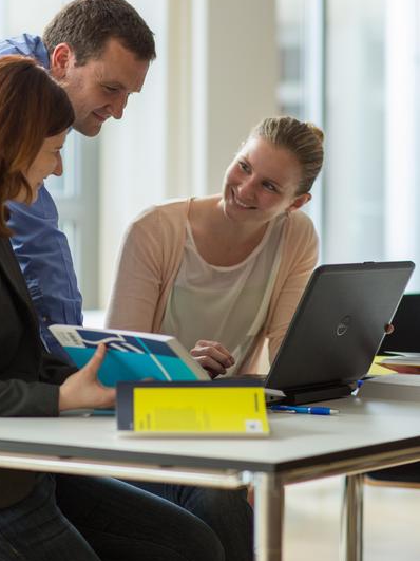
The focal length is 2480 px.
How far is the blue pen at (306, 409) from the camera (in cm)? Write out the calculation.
Edge pixels: (268, 408), (336, 412)
Actual size across the line of sight: about 10.9 cm
Apparent size = sqrt((336 - 268)^2 + (412 - 408)^2) = 68 px
Distance from the camera = focal length * actual size / apparent size = 2480 * 10.9 / 68 = 397.5 cm
